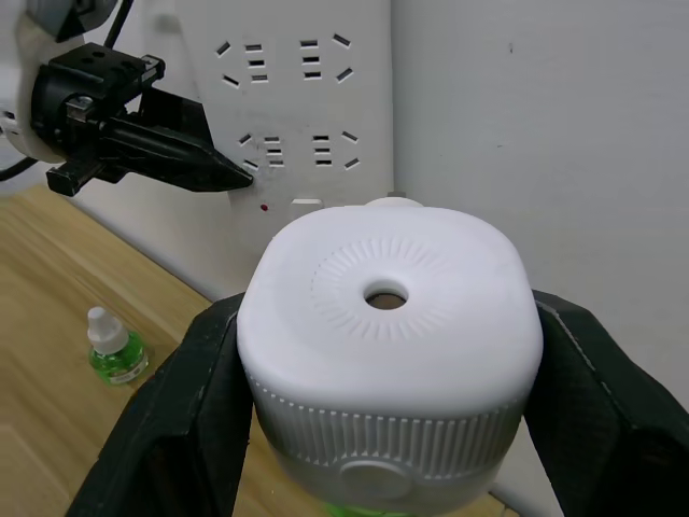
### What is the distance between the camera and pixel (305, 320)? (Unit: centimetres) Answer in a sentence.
Along the camera's viewing axis, pixel (305, 320) is 7.4 cm out.

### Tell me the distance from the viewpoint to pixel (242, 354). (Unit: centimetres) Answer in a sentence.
Pixel (242, 354) appears at a camera distance of 7.3 cm.

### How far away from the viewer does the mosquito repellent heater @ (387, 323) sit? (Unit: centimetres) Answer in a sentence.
The z-distance from the camera to the mosquito repellent heater @ (387, 323) is 7.4 cm.

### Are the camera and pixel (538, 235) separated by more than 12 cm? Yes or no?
yes

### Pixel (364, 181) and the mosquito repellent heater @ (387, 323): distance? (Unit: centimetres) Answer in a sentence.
The straight-line distance between pixel (364, 181) and the mosquito repellent heater @ (387, 323) is 14.7 cm.

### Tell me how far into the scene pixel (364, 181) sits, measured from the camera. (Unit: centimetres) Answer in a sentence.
From where the picture was taken, pixel (364, 181) is about 21.2 cm away.

